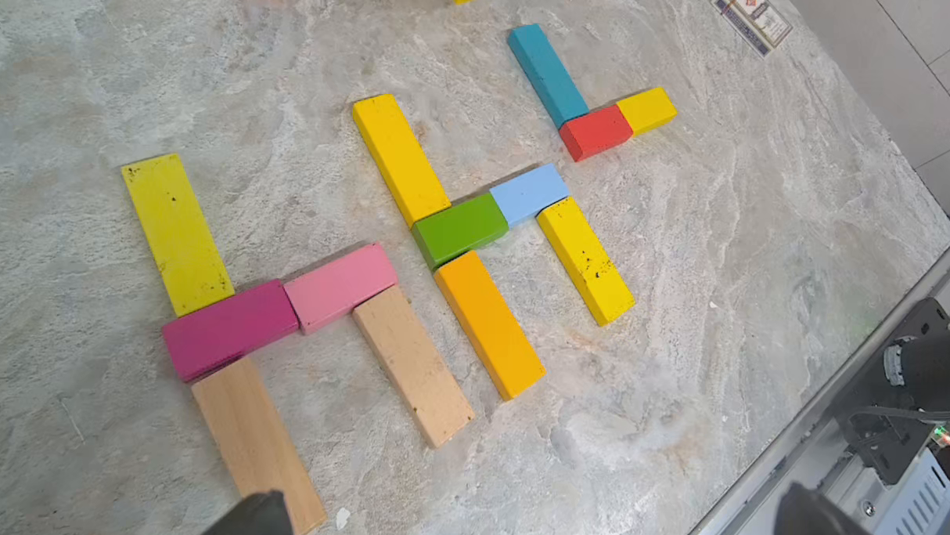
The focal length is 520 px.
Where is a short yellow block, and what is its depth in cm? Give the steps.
Location: (576, 244)
Edges: (552, 205), (619, 315)
Apparent span = √((619 − 552)² + (315 − 205)²) = 129 px
Actual span ≈ 8.9 cm
Depth = focal length × actual span / apparent span = 520 × 8.9 / 129 = 35.9 cm
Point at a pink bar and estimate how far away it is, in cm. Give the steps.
Location: (247, 319)
Edges: (217, 302), (242, 356)
Apparent span = √((242 − 217)² + (356 − 302)²) = 60 px
Actual span ≈ 3.0 cm
Depth = focal length × actual span / apparent span = 520 × 3.0 / 60 = 26.0 cm
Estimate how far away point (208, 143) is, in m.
0.318
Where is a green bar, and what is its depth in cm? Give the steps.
Location: (466, 225)
Edges: (419, 249), (499, 209)
Apparent span = √((499 − 419)² + (249 − 209)²) = 89 px
Actual span ≈ 6.1 cm
Depth = focal length × actual span / apparent span = 520 × 6.1 / 89 = 35.6 cm
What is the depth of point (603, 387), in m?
0.356
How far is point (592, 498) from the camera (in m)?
0.325
